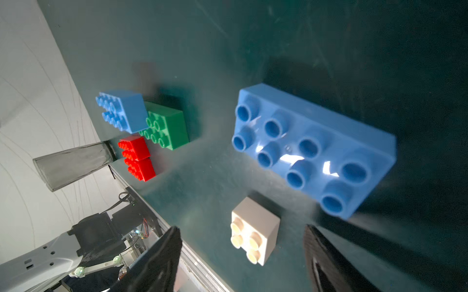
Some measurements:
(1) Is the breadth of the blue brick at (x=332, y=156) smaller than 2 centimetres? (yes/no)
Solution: No.
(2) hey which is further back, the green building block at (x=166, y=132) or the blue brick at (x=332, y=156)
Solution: The green building block.
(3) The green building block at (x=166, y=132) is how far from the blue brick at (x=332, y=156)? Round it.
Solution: 0.13 metres.
